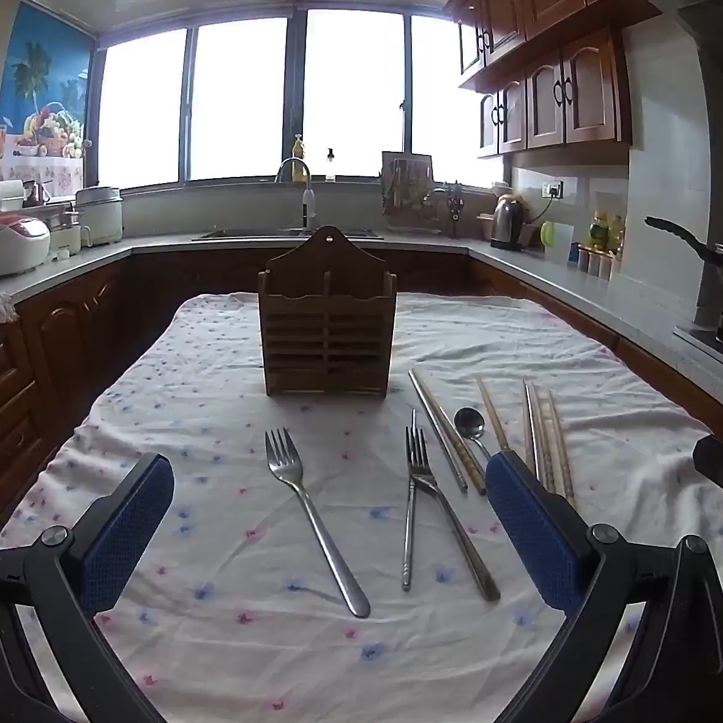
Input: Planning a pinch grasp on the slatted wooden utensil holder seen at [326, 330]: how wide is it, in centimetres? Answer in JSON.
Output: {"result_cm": 14.1}
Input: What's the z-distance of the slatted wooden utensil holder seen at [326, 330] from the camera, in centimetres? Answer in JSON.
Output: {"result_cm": 39.2}
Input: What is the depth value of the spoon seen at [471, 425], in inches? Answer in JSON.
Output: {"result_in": 13.8}
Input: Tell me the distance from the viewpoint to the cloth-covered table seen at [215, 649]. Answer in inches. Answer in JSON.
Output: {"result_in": 5.8}
